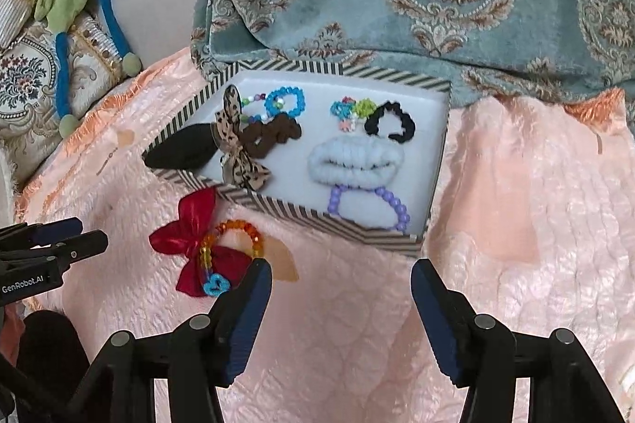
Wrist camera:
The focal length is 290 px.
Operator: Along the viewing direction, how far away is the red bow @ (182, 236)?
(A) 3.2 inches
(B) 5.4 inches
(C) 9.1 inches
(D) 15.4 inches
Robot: C
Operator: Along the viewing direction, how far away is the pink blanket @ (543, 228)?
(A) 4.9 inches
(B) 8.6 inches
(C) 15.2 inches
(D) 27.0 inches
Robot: B
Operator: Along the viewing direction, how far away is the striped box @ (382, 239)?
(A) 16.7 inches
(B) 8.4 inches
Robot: B
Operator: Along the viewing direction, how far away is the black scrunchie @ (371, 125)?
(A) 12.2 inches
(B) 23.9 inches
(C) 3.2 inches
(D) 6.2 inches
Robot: A
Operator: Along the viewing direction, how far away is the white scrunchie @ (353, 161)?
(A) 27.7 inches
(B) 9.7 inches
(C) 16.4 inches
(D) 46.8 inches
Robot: B
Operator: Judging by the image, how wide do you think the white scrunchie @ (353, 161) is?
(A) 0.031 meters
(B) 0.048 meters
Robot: B
